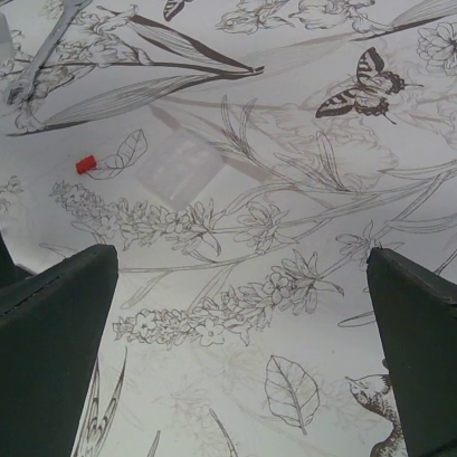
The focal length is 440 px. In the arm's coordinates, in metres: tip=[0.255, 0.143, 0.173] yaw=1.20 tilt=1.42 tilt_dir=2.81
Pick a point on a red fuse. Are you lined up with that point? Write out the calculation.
Red fuse: at (86, 164)
Spot straight below the gripper: (296, 357)
Error right in the image ≈ -0.185 m
Error up in the image ≈ 0.177 m
Image right, in the arm's axes = (cos(yaw), sin(yaw)) = (cos(1.20), sin(1.20)) = (0.362, 0.932)
Image up, in the arm's axes = (-sin(yaw), cos(yaw)) = (-0.932, 0.362)
Move = error right × image right + error up × image up = -0.185 × (0.362, 0.932) + 0.177 × (-0.932, 0.362) = (-0.232, -0.108) m
New position = tip + move = (0.255, 0.143) + (-0.232, -0.108) = (0.023, 0.035) m
Length of the move = √((-0.232)² + (-0.108)²) = 0.256 m
Lined up (within 0.02 m)? 0.256 ≥ 0.02, so no
